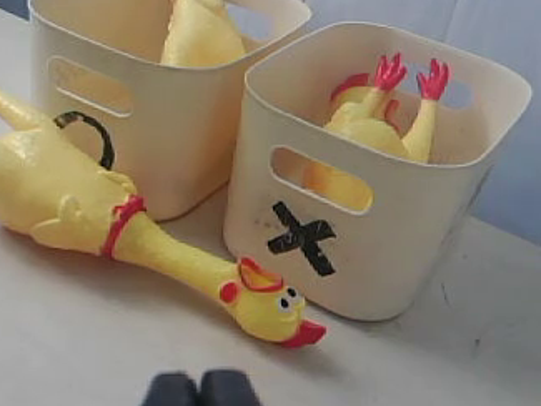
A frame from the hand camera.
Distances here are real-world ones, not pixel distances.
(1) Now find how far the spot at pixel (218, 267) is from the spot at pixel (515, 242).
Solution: distance from the spot at pixel (515, 242) to the spot at pixel (218, 267) is roughly 12.6 inches
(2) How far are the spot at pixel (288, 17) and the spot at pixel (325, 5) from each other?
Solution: The spot at pixel (325, 5) lies at a distance from the spot at pixel (288, 17) of about 7.7 inches.
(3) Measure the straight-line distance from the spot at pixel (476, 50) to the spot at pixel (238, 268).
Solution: From the spot at pixel (476, 50) to the spot at pixel (238, 268) it is 17.3 inches.
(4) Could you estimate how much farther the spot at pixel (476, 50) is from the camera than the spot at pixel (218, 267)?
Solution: In this image, the spot at pixel (476, 50) is behind the spot at pixel (218, 267) by roughly 12.1 inches.
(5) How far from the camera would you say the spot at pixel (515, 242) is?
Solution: The spot at pixel (515, 242) appears at a camera distance of 29.8 inches.
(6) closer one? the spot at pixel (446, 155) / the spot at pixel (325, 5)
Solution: Between the spot at pixel (446, 155) and the spot at pixel (325, 5), the one that comes first in depth is the spot at pixel (446, 155).
